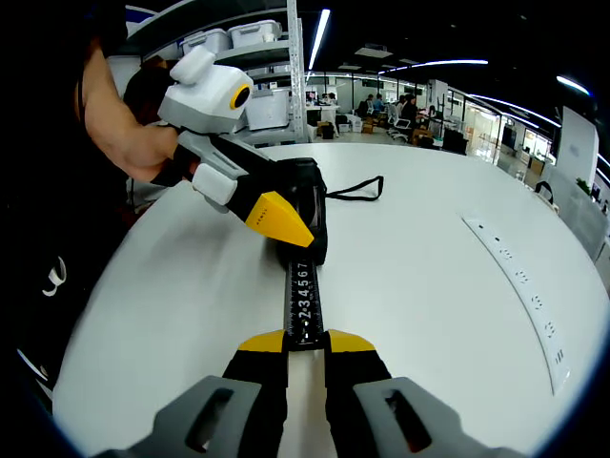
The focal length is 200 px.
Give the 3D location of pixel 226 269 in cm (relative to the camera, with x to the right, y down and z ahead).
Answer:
(-8.2, 3.4, 18.8)

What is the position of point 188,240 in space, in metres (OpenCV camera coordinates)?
(-0.156, 0.007, 0.228)

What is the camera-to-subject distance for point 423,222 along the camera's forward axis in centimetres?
23.4

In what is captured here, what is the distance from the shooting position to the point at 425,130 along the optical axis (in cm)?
339.2

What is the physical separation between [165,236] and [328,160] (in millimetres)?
364

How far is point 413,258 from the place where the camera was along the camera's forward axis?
18.7 cm

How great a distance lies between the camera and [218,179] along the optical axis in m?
0.123

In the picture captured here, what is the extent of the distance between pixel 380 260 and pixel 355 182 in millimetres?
188

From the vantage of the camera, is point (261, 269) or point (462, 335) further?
point (261, 269)

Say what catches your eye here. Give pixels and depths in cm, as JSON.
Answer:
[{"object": "case", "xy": [307, 206], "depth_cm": 15.9}]

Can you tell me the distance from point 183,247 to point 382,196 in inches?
11.47

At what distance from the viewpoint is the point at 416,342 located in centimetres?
11.9

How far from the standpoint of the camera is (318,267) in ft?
0.611

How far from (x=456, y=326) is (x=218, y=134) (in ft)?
0.896

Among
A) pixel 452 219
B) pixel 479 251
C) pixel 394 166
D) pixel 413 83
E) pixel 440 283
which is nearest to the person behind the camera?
pixel 440 283

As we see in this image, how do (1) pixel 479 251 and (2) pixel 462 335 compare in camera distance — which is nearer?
(2) pixel 462 335

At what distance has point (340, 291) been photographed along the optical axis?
0.537 feet

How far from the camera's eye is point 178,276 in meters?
0.181
